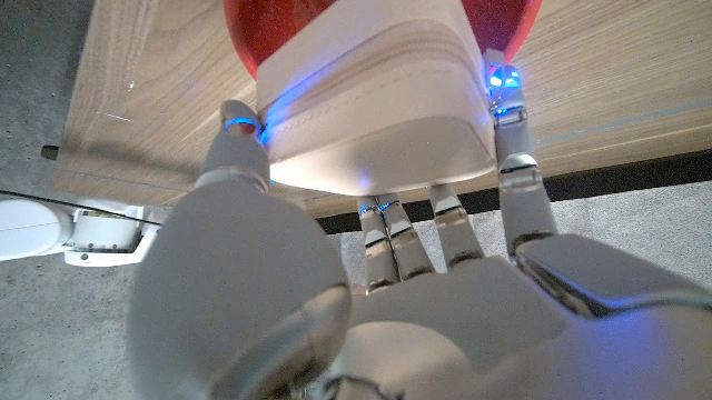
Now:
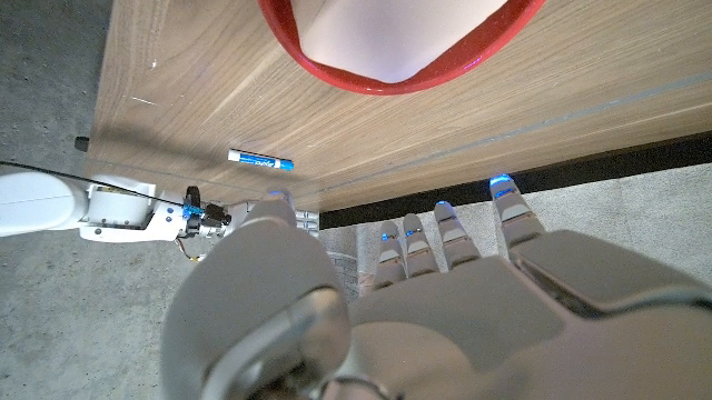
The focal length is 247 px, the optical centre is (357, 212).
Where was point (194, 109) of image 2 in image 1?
[173, 126]
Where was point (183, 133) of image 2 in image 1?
[161, 148]
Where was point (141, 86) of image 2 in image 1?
[117, 104]
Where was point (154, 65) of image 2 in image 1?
[131, 86]
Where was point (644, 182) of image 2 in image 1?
[608, 202]
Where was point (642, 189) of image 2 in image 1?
[606, 208]
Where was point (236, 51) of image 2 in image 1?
[218, 77]
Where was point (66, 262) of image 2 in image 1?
[28, 276]
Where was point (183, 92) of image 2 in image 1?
[162, 111]
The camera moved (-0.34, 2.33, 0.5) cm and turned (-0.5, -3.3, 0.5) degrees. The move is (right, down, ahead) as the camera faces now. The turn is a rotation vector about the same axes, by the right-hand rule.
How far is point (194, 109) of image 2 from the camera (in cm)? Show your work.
Same point in image 1: (173, 126)
Lens distortion: small, but non-square pixels can throw off triangulation
Estimated depth ≈ 33.1 cm
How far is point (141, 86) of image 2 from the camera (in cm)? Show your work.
Same point in image 1: (117, 104)
Lens distortion: small, but non-square pixels can throw off triangulation
Estimated depth ≈ 28.6 cm
